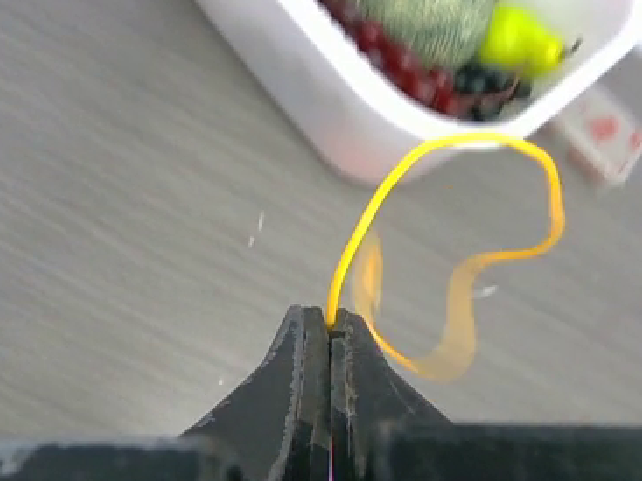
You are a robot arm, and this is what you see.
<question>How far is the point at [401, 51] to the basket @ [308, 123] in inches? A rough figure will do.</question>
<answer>approximately 3 in</answer>
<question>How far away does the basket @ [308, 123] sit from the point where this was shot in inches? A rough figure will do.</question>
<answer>approximately 19 in</answer>
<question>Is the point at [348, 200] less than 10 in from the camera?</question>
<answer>no</answer>
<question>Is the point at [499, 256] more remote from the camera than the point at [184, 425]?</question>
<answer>yes</answer>
